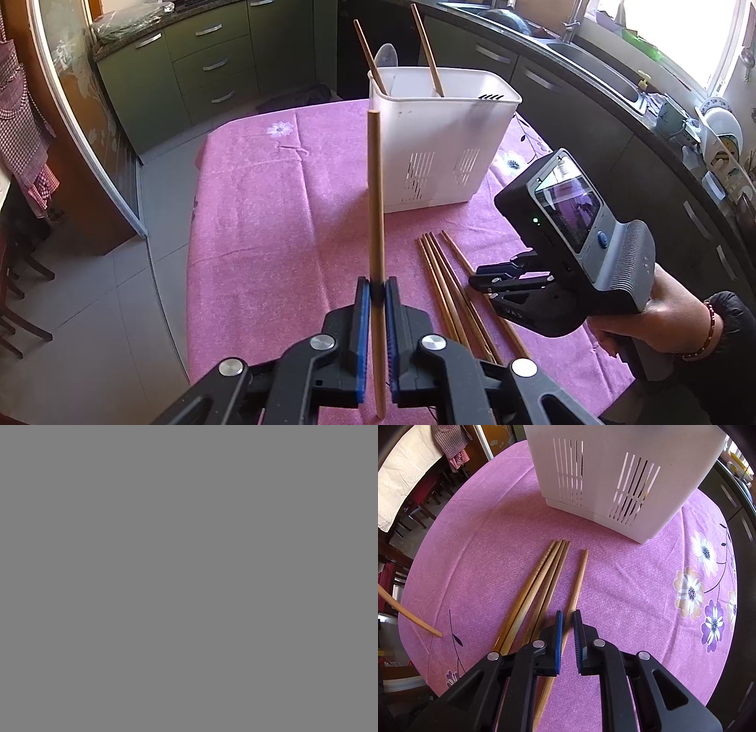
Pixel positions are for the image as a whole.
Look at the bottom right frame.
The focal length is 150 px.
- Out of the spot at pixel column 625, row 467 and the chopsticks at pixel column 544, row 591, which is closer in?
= spot at pixel column 625, row 467
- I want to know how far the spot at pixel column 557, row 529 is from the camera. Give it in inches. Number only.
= 6.1
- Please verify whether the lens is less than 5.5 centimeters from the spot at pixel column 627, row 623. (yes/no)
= No
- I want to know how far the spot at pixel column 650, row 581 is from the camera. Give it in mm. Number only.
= 135
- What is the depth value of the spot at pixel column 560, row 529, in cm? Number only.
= 15.5
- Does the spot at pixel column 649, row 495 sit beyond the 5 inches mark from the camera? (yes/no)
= No
